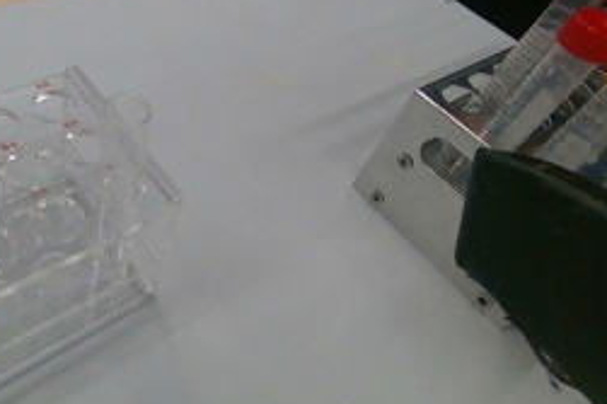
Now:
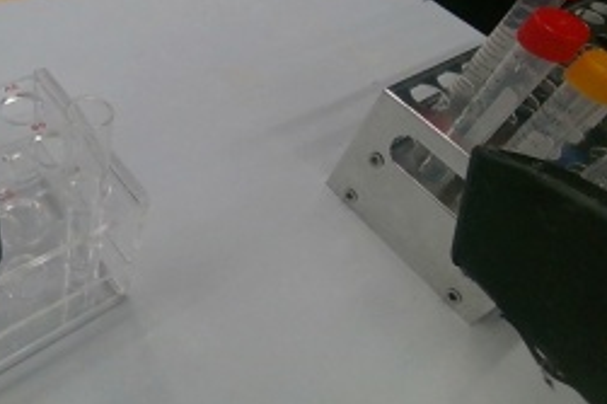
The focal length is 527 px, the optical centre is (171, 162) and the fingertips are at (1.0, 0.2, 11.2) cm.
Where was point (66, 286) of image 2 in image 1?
[94, 285]
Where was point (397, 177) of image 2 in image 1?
[427, 180]
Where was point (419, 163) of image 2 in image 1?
[449, 165]
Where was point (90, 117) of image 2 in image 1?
[125, 115]
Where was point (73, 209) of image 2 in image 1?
[106, 207]
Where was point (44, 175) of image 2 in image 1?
[72, 173]
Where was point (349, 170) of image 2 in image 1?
[376, 172]
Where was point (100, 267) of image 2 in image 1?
[128, 266]
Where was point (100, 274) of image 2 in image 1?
[128, 273]
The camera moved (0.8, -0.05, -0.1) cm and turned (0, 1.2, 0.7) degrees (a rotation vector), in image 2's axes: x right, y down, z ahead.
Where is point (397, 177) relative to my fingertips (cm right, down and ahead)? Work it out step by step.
Match in image 1: (427, 180)
Lens distortion: small
Without the rotation = (427, 180) rotated by (0, -1.2, -0.7) degrees = (414, 177)
Disparity in x = 414 − 397 = 17 px
Pixels from centre = 414 − 171 = 243 px
Depth = (focal length × move right − pixels from centre × move ahead) ÷ disparity = (527 × 0.8 − 243 × (-0.1)) ÷ 17 = (421.6 − (-24.3)) ÷ 17 = 445.9 ÷ 17 = 26.2 cm
Right of the camera = (x − centre x) × depth ÷ focal length = (397 − 171) × 26.2 ÷ 527 = 11.2 cm
Down from the camera = (y − centre y) × depth ÷ focal length = (177 − 162) × 26.2 ÷ 527 = 0.7 cm
From the fingertips = (right, down, depth) − fingertips = (11.2, 0.7, 26.2) − (1.0, 0.2, 11.2) = (10.2, 0.5, 15.0) cm
Between the fingers? no
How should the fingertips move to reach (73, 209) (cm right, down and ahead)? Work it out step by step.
Match in image 1: (106, 207)
Lens distortion: small
Without the rotation = (106, 207) rotated by (0, -1.2, -0.7) degrees = (95, 208)
Disparity in x = 95 − 73 = 22 px
Pixels from centre = 95 − 171 = -76 px
Depth = (focal length × move right − pixels from centre × move ahead) ÷ disparity = (527 × 0.8 − (-76) × (-0.1)) ÷ 22 = (421.6 − 7.6) ÷ 22 = 414 ÷ 22 = 18.8 cm
Right of the camera = (x − centre x) × depth ÷ focal length = (73 − 171) × 18.8 ÷ 527 = -3.5 cm
Down from the camera = (y − centre y) × depth ÷ focal length = (209 − 162) × 18.8 ÷ 527 = 1.7 cm
From the fingertips = (right, down, depth) − fingertips = (-3.5, 1.7, 18.8) − (1.0, 0.2, 11.2) = (-4.5, 1.5, 7.6) cm
Between the fingers? no
